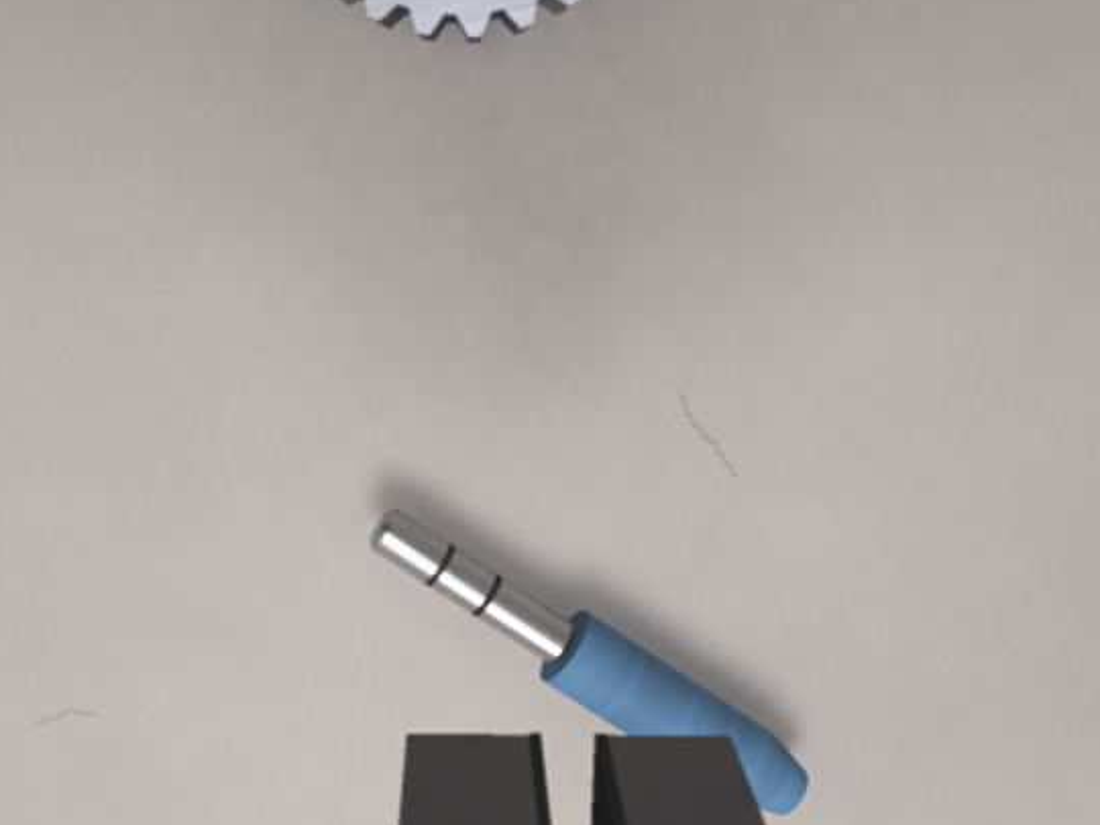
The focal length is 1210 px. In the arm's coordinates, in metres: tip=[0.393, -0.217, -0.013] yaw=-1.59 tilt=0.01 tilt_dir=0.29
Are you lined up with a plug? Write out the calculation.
Plug: pixel (593, 661)
Spot straight below the gripper: (536, 570)
Error right in the picture ≈ 0.007 m
Error up in the picture ≈ -0.009 m
Picture right, in the arm's axes = (cos(yaw), sin(yaw)) = (cos(-1.59), sin(-1.59)) = (-0.019, -1.000)
Picture up, in the arm's axes = (-sin(yaw), cos(yaw)) = (1.000, -0.019)
Move = error right × picture right + error up × picture up = 0.007 × (-0.019, -1.000) + (-0.009) × (1.000, -0.019) = (-0.009, -0.007) m
Target = tip + move = (0.393, -0.217) + (-0.009, -0.007) = (0.384, -0.224) m
Length of the move = √((-0.009)² + (-0.007)²) = 0.011 m
Lined up (within 0.02 m)? 0.011 < 0.02, so yes
